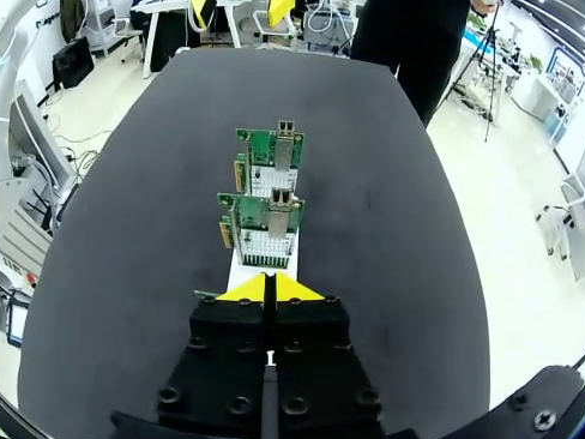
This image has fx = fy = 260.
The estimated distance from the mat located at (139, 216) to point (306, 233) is 24cm.
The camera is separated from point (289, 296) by 10cm.
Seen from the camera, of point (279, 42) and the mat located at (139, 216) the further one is point (279, 42).
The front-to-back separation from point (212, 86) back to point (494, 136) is 146cm.
